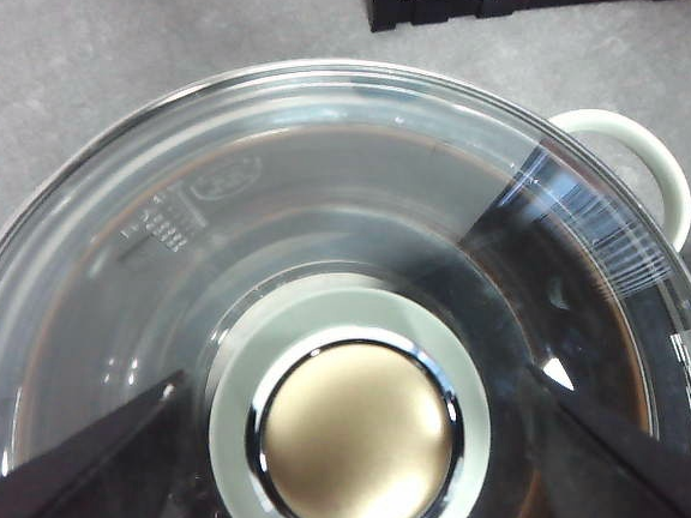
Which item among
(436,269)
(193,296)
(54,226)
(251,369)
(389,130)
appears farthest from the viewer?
(436,269)

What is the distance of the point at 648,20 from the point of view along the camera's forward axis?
1.176 ft

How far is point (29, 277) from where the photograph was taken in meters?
0.179

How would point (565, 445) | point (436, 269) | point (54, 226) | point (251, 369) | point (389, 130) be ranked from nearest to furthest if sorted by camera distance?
point (565, 445), point (251, 369), point (54, 226), point (389, 130), point (436, 269)

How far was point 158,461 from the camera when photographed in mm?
107

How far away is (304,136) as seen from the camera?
199mm

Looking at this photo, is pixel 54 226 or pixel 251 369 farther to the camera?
pixel 54 226

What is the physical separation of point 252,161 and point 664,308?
0.153m

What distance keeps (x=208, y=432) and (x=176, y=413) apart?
0.095 feet

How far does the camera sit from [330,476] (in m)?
0.111

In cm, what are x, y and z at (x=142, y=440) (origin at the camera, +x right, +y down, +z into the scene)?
(-3.6, 3.3, 10.0)

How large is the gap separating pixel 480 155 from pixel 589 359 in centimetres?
9.2

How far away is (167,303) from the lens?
0.233 m

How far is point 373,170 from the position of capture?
8.67 inches

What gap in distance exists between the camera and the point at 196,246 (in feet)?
0.735

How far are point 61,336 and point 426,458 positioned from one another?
14.2 centimetres

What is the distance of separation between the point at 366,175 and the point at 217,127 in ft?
0.209

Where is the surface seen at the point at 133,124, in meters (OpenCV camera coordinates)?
(-0.069, -0.044, 0.180)

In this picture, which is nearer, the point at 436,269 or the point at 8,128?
the point at 436,269

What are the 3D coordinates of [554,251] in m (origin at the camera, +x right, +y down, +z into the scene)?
(0.081, -0.003, 0.208)

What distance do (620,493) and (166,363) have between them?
197 mm

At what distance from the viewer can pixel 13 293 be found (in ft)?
0.580

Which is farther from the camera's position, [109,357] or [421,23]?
[421,23]
